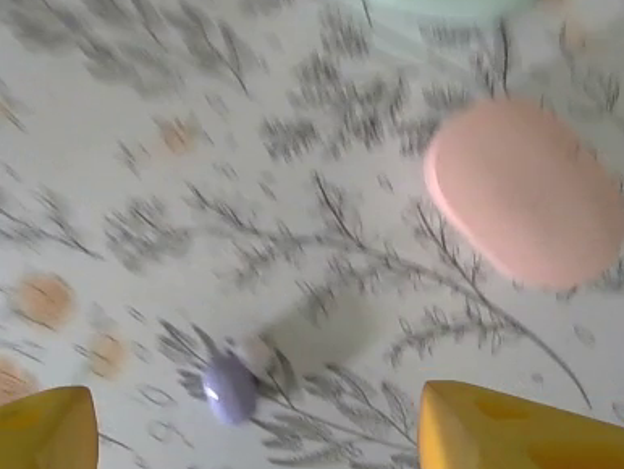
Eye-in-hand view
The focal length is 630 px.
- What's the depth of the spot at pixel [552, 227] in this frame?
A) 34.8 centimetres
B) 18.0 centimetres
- B
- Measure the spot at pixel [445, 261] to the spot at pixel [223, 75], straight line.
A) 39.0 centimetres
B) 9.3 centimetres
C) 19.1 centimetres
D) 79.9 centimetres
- B
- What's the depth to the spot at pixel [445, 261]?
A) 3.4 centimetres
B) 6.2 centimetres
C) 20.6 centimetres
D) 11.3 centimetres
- C
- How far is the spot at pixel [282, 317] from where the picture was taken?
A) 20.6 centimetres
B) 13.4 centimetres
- A
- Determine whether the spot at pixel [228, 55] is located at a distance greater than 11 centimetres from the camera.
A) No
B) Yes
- B
